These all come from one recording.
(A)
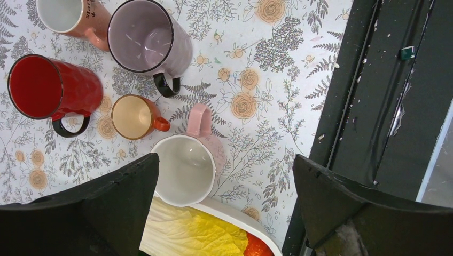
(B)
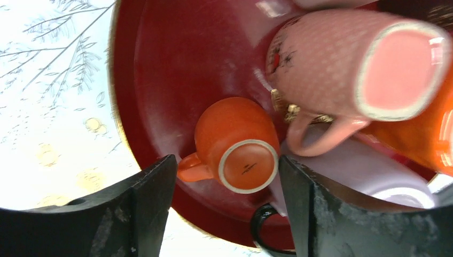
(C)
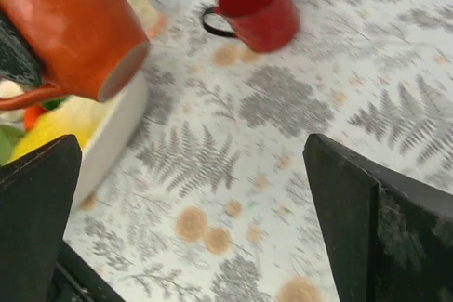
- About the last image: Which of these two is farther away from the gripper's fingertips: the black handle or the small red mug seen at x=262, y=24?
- the black handle
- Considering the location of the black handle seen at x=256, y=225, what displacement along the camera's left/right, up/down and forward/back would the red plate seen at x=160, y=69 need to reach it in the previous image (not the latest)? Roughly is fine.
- right by 0.07m, down by 0.13m, forward by 0.04m
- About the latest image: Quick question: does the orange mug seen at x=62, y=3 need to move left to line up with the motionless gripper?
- no
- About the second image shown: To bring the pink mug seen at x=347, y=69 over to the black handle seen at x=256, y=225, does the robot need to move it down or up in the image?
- down
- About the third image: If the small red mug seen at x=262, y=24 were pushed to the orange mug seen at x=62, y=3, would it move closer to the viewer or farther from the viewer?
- closer
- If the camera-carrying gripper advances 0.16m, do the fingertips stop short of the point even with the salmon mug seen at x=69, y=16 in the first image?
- yes
